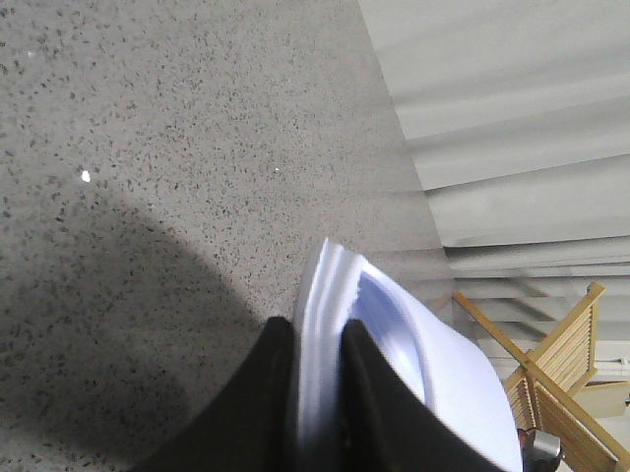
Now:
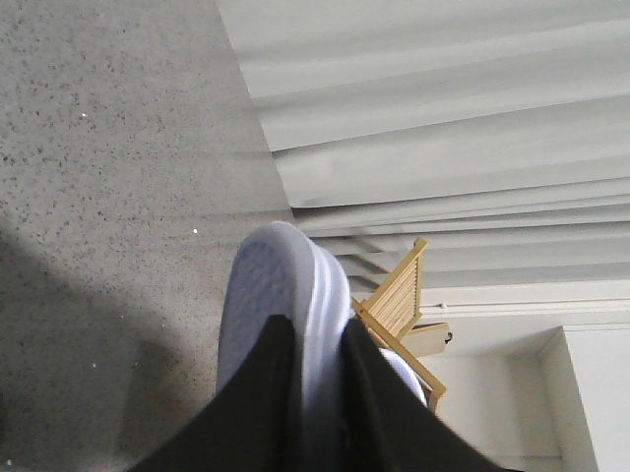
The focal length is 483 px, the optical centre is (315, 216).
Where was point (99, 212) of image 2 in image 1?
[288, 256]
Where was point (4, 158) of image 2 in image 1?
[223, 211]
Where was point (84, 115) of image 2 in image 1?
[277, 169]
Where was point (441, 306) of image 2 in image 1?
[621, 361]
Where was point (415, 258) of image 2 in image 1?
[590, 305]
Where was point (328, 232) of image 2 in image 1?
[483, 273]
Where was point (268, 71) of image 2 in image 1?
[423, 113]
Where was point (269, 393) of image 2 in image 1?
on the gripper
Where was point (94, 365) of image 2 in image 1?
hidden
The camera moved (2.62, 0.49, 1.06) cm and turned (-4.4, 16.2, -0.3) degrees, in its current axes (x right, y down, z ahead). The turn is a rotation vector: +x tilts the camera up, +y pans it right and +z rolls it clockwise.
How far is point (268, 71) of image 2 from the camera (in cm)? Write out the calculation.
Match in image 1: (423, 113)
Lens distortion: small
Without the rotation = (423, 113) rotated by (4.4, -16.2, 0.3) degrees = (286, 76)
Parallax in x = 286 - 268 = 18 px
Pixels from centre = 286 - 315 = -29 px
Depth = (focal length × move right - pixels from centre × move ahead) / parallax = (483 × 2.62 - (-29) × 1.06) / 18 = (1265.46 - (-30.74)) / 18 = 1296.2 / 18 = 72.0 cm
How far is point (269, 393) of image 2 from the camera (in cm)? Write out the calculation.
Match in image 1: it moves with the camera, so can't triangulate
Depth ≈ 8.0 cm
